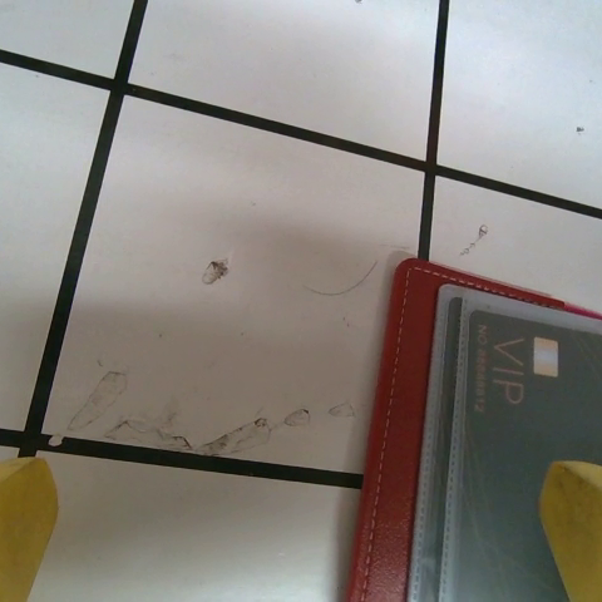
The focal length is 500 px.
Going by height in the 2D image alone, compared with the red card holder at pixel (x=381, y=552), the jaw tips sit higher.
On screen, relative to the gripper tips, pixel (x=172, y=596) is lower.
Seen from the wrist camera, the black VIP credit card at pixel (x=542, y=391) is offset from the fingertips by 72 mm right.
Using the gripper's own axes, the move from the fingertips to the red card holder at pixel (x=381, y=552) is 23 mm right, 46 mm down and 20 mm forward.
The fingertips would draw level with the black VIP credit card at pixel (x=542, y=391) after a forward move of 51 mm.
